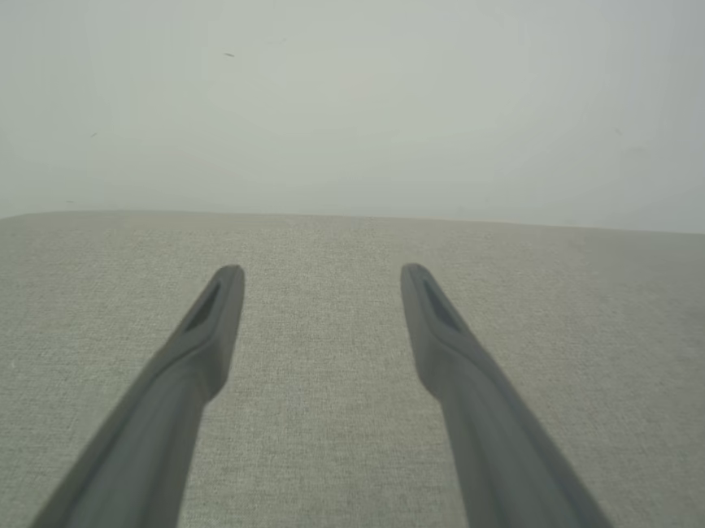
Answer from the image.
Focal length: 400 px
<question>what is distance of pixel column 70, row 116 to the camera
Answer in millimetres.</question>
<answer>550 mm</answer>
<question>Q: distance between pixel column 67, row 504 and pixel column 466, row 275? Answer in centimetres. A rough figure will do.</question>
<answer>36 cm</answer>
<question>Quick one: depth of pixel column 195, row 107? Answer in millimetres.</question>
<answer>557 mm</answer>
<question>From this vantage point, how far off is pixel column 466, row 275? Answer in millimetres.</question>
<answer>375 mm</answer>
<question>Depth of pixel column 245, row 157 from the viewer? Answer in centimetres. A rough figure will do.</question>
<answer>60 cm</answer>
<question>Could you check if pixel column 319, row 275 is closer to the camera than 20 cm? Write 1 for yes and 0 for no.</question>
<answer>0</answer>
